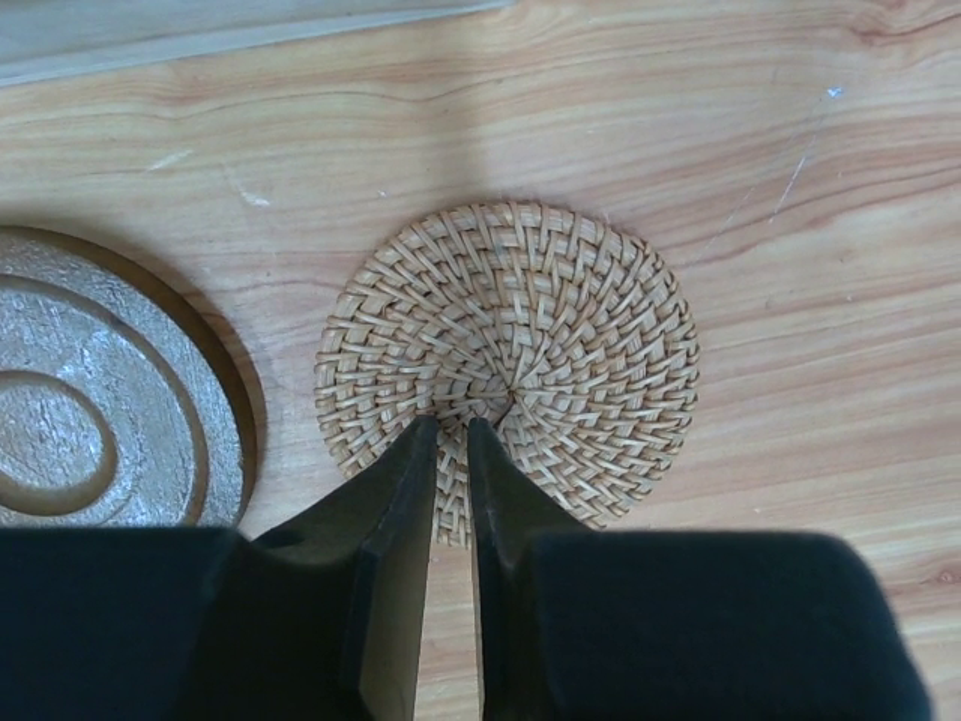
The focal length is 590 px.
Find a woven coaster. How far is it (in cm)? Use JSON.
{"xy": [532, 319], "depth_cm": 14.5}
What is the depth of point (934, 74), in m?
0.138
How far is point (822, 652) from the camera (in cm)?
2.9
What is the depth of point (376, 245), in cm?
14.3
